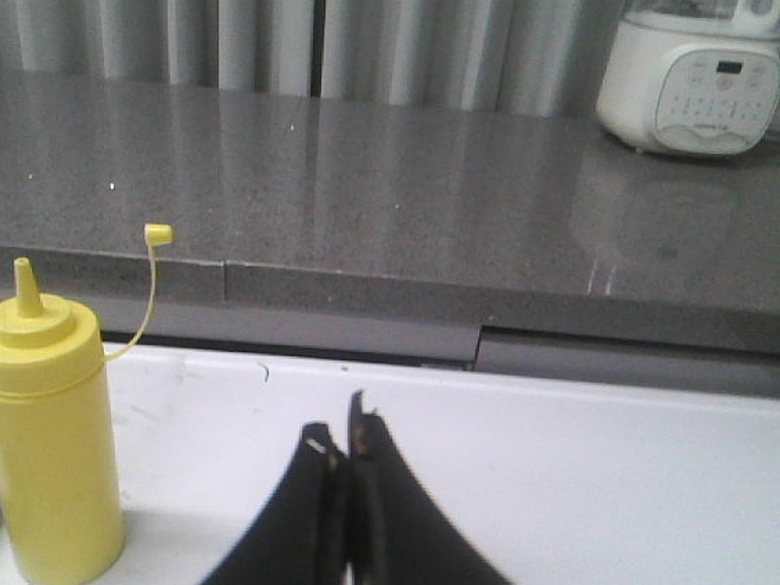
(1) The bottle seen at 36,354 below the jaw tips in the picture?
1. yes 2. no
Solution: 2
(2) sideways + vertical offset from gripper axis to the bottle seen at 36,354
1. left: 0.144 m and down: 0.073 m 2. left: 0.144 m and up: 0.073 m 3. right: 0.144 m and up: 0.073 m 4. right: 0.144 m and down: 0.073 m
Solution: 1
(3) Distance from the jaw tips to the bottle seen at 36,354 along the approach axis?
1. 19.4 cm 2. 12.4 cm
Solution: 1
